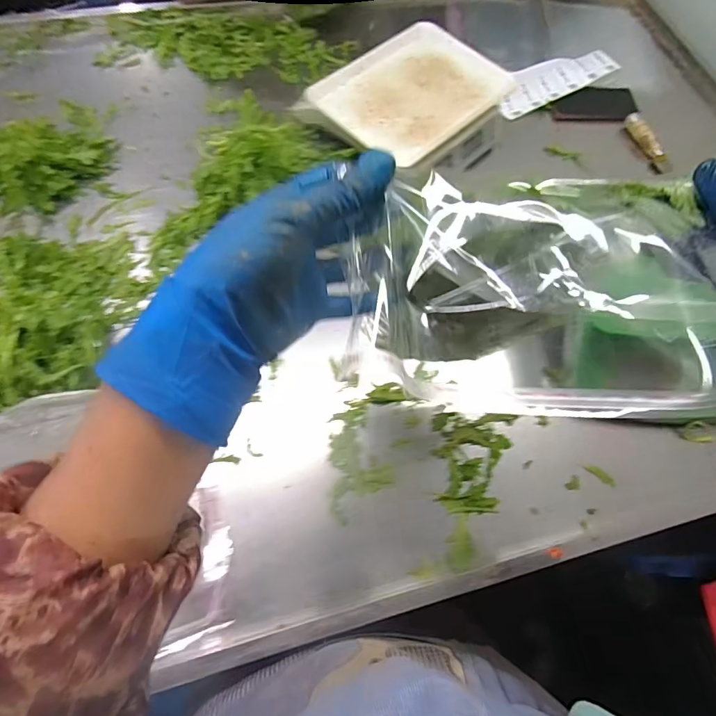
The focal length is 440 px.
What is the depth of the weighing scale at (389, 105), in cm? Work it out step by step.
Edges: (292, 110), (514, 80)
Real span ≈ 35.9 cm
Span in the image = √((514 - 292)² + (110 - 80)²) = 224 px
Distance from the camera = focal length · real span / span in the image = 440 · 35.9 / 224 = 70.5 cm
